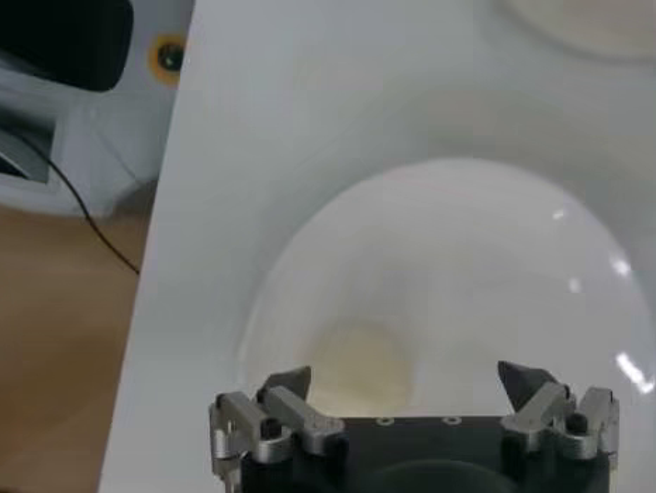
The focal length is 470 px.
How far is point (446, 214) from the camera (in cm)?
33.8
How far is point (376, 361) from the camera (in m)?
0.341
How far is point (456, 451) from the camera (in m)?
0.150
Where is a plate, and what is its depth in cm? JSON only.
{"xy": [497, 266], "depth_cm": 35.3}
